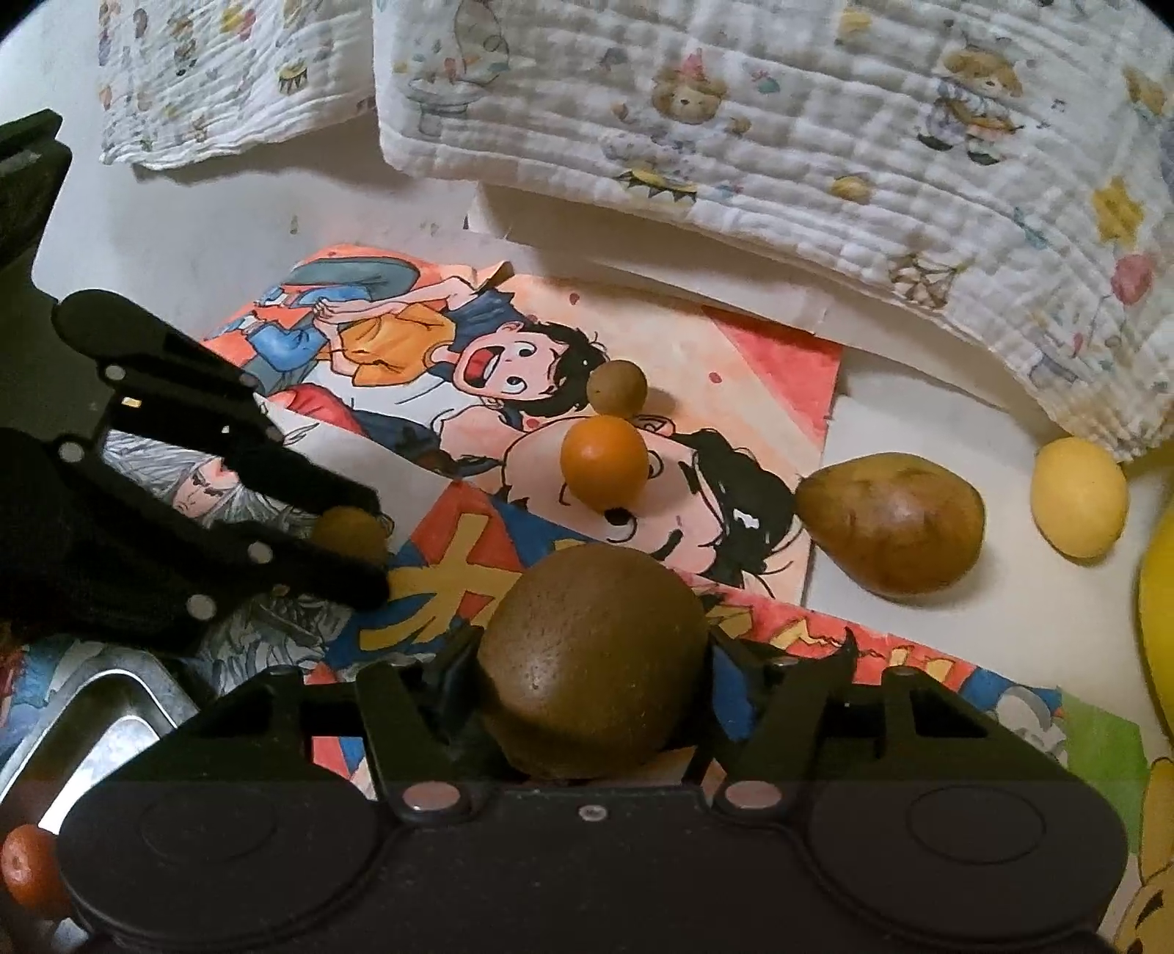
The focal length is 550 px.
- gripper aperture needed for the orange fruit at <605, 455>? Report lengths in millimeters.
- Approx. 31mm.
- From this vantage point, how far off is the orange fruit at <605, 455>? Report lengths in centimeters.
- Approx. 19.4cm.
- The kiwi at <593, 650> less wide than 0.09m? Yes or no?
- Yes.
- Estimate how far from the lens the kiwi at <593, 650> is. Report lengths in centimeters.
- Approx. 11.5cm.
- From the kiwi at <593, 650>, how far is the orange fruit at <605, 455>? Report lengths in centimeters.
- Approx. 9.3cm.
